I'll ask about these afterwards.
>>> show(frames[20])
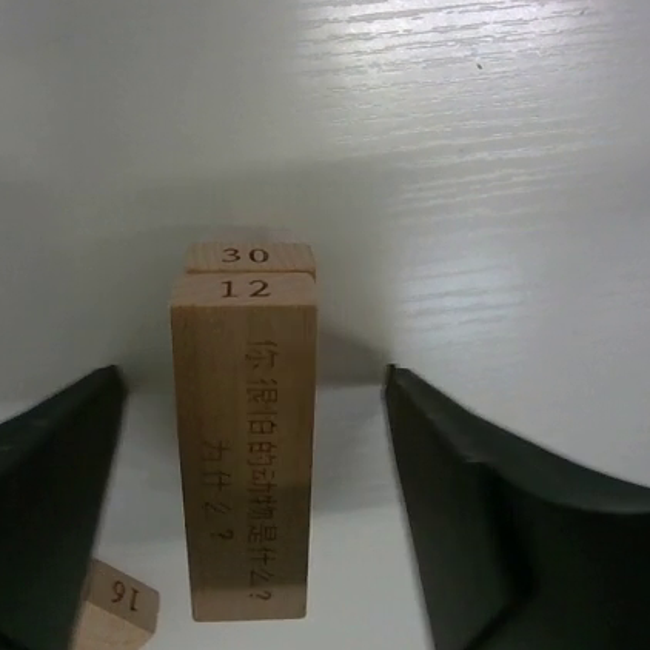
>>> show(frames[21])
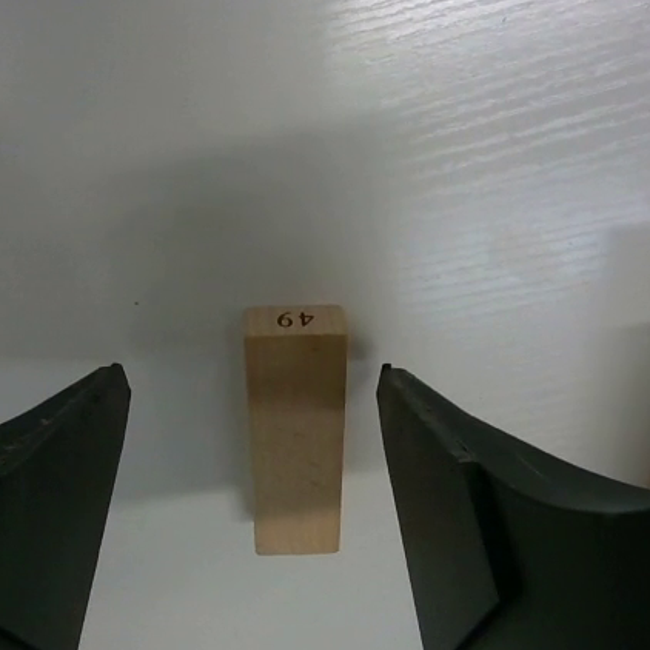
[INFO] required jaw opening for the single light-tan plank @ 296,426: 24mm
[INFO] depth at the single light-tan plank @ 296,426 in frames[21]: 150mm
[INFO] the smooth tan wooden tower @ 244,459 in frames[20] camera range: 115mm
